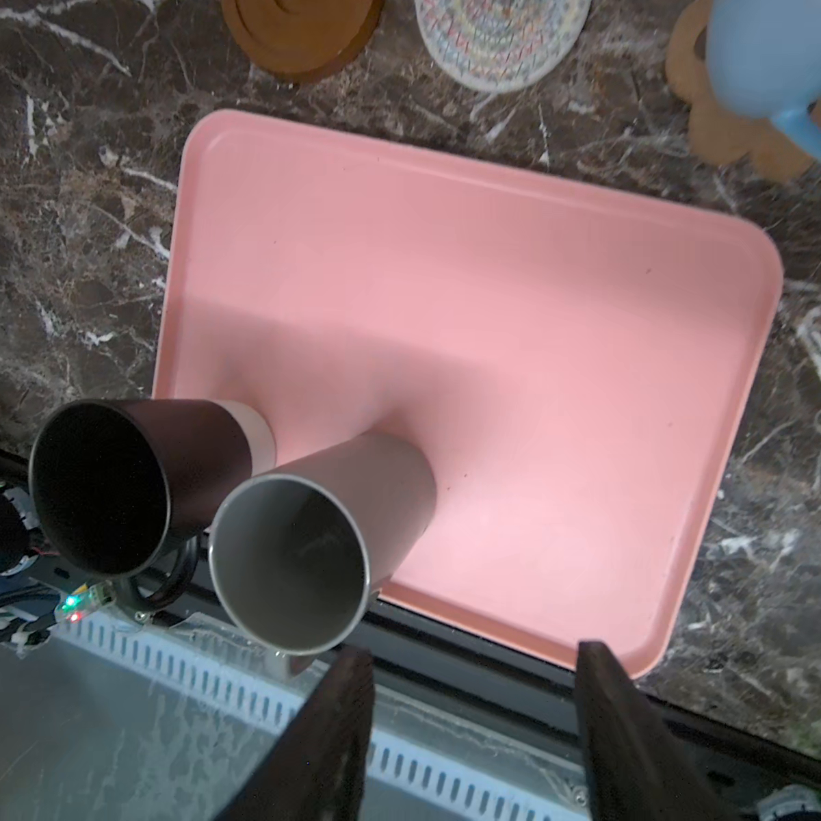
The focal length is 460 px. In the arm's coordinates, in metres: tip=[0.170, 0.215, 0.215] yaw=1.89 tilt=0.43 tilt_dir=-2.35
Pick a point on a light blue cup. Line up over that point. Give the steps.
Light blue cup: at (784, 53)
Going straight down, the gripper lands at: (541, 464)
Gap right in the picture ≈ 0.098 m
Gap up in the picture ≈ 0.176 m
Picture right, in the arm's axes = (cos(yaw), sin(yaw)) = (cos(1.89), sin(1.89)) = (-0.314, 0.949)
Picture up, in the arm's axes = (-sin(yaw), cos(yaw)) = (-0.949, -0.314)
Move = gap right × picture right + gap up × picture up = 0.098 × (-0.314, 0.949) + 0.176 × (-0.949, -0.314) = (-0.198, 0.038) m
Goal = tip + move = (0.170, 0.215) + (-0.198, 0.038) = (-0.028, 0.253) m
Distance to move = √((-0.198)² + 0.038²) = 0.202 m
Lined up to begin with (within 0.02 m)? 0.202 ≥ 0.02, so no
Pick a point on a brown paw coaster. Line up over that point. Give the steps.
Brown paw coaster: at (300, 38)
Going straight down, the gripper lands at: (541, 464)
Gap right in the picture ≈ -0.155 m
Gap up in the picture ≈ 0.249 m
Picture right, in the arm's axes = (cos(yaw), sin(yaw)) = (cos(1.89), sin(1.89)) = (-0.314, 0.949)
Picture up, in the arm's axes = (-sin(yaw), cos(yaw)) = (-0.949, -0.314)
Move = gap right × picture right + gap up × picture up = -0.155 × (-0.314, 0.949) + 0.249 × (-0.949, -0.314) = (-0.188, -0.225) m
Goal = tip + move = (0.170, 0.215) + (-0.188, -0.225) = (-0.018, -0.010) m
Distance to move = √((-0.188)² + (-0.225)²) = 0.293 m
Lined up to begin with (within 0.02 m)? 0.293 ≥ 0.02, so no
